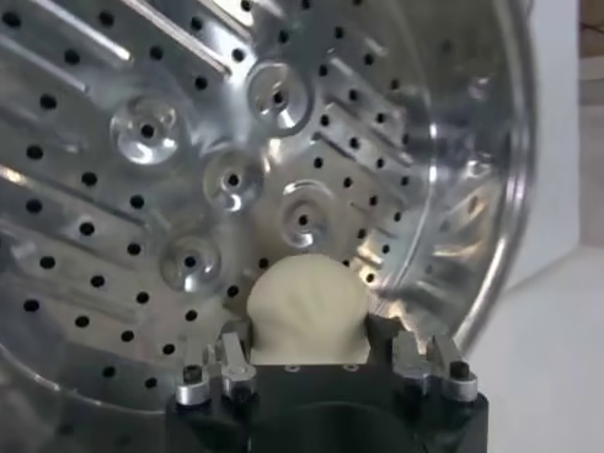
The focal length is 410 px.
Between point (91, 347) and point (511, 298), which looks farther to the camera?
point (511, 298)

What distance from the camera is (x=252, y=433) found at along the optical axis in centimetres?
12.6

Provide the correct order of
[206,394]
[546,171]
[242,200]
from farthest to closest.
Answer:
[546,171] → [242,200] → [206,394]

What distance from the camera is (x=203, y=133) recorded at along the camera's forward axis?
0.21m

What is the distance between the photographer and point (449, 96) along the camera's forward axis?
0.832 feet

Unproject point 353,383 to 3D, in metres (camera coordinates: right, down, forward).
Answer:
(0.019, 0.059, 0.151)

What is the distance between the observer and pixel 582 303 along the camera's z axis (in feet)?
1.74

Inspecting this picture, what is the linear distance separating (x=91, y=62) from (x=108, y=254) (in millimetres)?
91

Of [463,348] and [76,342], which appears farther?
[463,348]

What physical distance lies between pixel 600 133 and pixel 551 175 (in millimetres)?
639

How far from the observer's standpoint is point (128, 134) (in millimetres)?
195

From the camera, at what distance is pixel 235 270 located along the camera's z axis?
9.23 inches

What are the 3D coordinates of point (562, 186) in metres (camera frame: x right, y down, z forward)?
(0.375, -0.057, 0.588)

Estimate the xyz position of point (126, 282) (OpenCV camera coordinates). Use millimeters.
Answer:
(-92, 29, 208)

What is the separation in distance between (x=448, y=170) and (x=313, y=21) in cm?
12.9

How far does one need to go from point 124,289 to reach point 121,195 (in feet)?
0.16

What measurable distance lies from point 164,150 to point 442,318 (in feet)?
0.62

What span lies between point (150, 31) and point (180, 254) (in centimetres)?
11.1

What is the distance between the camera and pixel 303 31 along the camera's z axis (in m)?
0.23

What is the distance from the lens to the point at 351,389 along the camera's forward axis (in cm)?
14.8

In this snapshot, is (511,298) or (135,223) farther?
(511,298)

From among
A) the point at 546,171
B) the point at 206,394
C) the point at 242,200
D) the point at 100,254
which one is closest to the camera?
the point at 206,394

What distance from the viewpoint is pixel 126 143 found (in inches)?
7.70
